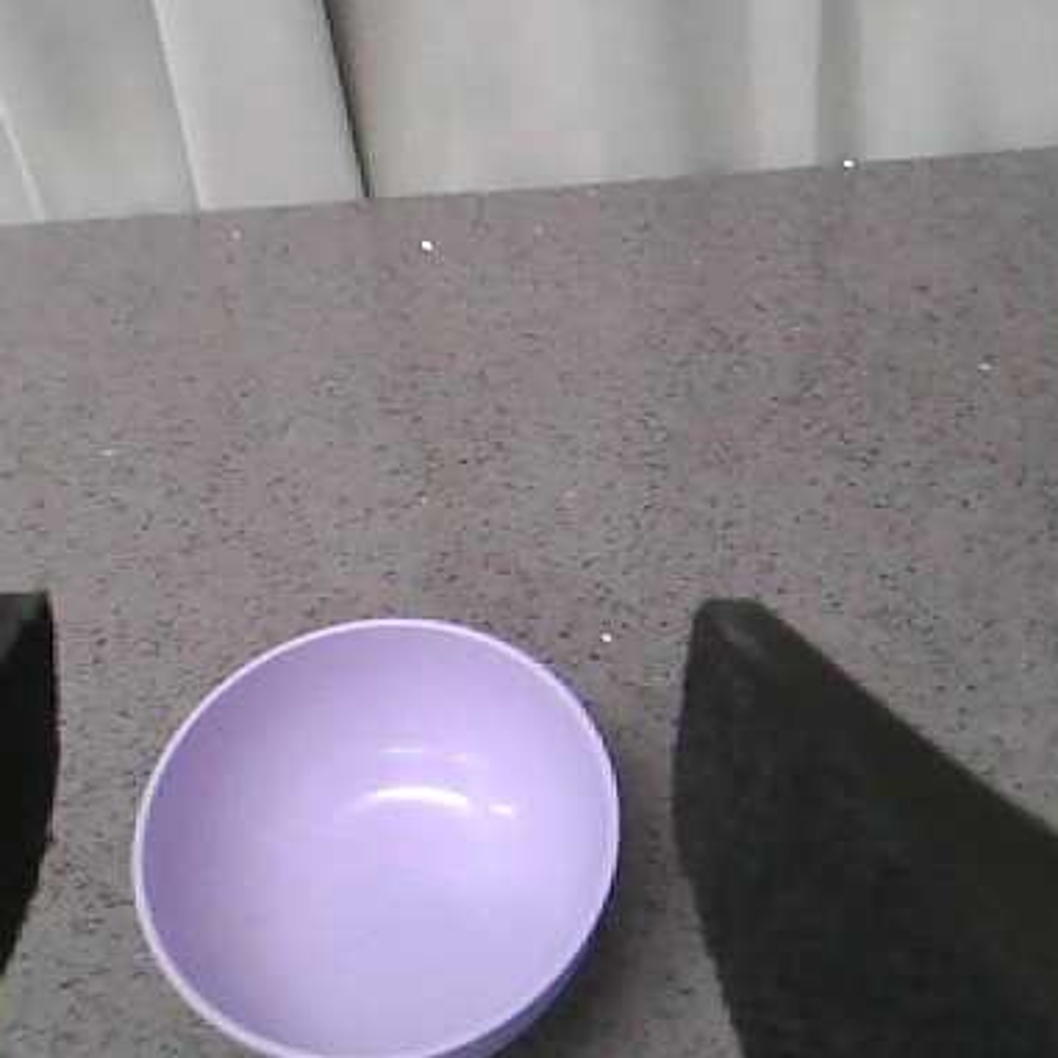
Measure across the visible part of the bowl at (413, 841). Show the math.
Physical size ~ 13.1 cm
Endpoints: (134, 841), (617, 841)
Apparent size = 617 - 134 = 483 px
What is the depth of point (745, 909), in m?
0.104
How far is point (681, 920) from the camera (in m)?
0.397
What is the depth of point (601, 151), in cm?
72.7
